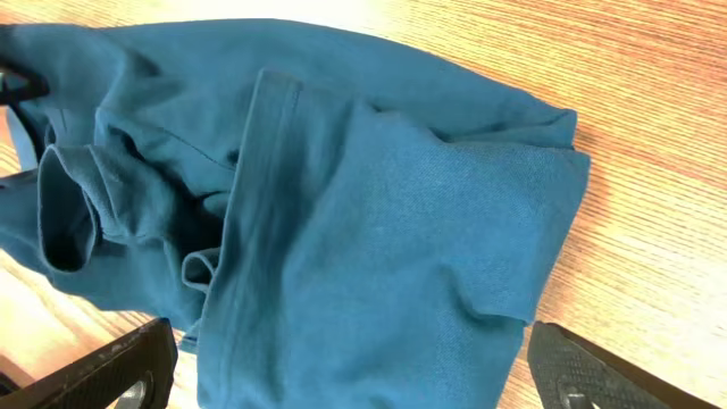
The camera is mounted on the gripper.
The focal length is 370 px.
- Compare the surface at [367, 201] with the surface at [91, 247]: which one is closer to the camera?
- The surface at [367, 201].
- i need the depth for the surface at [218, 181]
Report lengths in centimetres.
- 24.5 centimetres.
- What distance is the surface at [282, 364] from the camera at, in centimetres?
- 23.4 centimetres.
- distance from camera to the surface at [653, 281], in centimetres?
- 20.2 centimetres.
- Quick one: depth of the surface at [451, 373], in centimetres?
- 19.8 centimetres.
